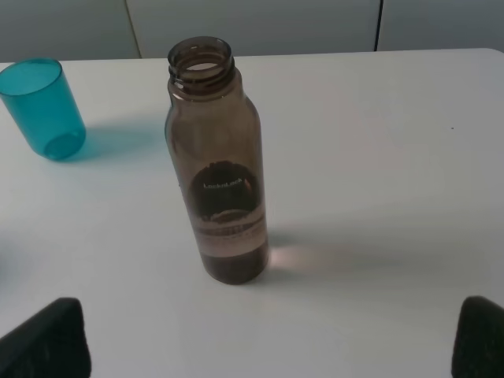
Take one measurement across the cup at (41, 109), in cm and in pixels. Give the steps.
Real span ~ 11.8 cm
Edge pixels: (23, 61), (60, 159)
Span in the image = sqrt((60 - 23)**2 + (159 - 61)**2) = 105 px
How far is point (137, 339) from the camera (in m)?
0.39
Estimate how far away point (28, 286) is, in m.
0.43
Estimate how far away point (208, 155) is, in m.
0.30
